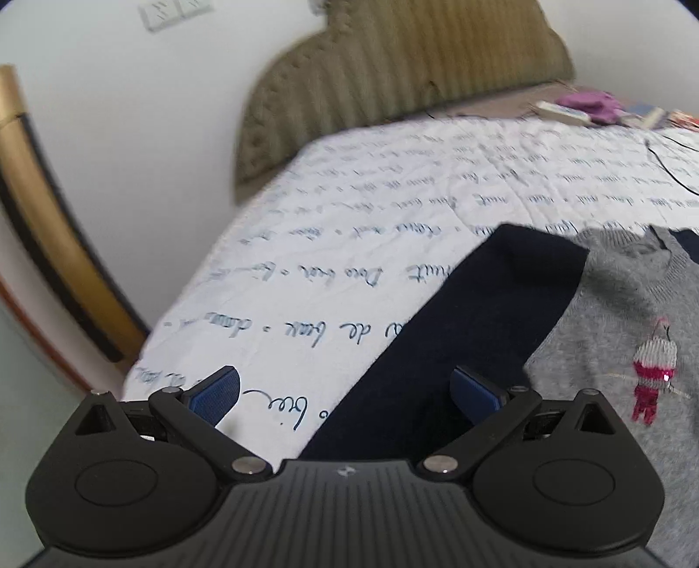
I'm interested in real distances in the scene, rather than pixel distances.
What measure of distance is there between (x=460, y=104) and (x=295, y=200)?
92.9 centimetres

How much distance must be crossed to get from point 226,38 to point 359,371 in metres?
0.841

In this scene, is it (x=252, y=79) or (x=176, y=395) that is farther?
(x=252, y=79)

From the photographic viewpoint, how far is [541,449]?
0.057 meters

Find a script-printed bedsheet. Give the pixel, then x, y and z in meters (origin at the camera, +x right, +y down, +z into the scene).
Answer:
(350, 210), at (0.005, -0.094, 0.385)

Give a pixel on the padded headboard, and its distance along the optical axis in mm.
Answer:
[393,79], 837 mm

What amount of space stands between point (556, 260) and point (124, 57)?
35.59 inches

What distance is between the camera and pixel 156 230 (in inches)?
28.94

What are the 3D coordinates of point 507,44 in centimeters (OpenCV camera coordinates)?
(69.8, -105.7, 98.9)

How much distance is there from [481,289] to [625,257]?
0.556 feet

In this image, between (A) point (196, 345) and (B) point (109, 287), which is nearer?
(A) point (196, 345)

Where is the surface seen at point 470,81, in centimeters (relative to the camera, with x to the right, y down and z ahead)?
(46.4, -77.6, 98.5)

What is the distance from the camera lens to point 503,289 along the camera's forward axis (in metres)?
0.220

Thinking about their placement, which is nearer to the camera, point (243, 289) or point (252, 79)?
point (243, 289)

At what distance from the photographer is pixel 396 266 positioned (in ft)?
0.942

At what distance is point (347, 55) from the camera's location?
0.736 metres

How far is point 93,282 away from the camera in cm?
50.5

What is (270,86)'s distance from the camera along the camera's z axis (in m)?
0.690

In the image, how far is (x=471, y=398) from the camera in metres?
0.115
